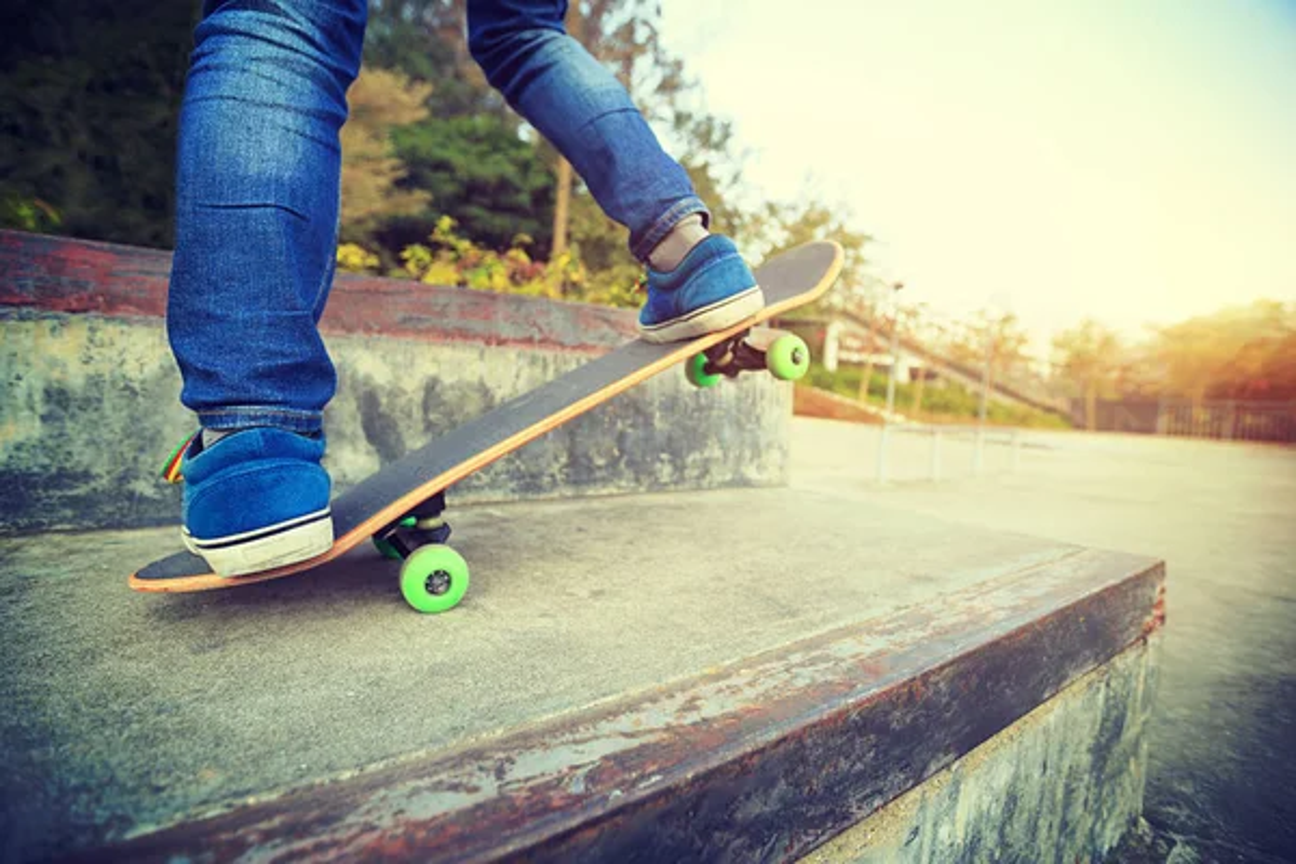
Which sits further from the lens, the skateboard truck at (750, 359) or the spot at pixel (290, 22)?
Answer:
The skateboard truck at (750, 359)
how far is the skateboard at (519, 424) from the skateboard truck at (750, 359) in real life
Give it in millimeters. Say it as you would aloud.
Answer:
Three hundred forty-nine millimetres
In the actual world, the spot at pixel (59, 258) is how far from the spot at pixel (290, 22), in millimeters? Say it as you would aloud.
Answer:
Four hundred ninety-seven millimetres
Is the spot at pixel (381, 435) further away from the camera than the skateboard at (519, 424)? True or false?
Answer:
True
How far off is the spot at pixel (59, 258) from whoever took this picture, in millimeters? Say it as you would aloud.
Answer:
Nine hundred twenty-two millimetres
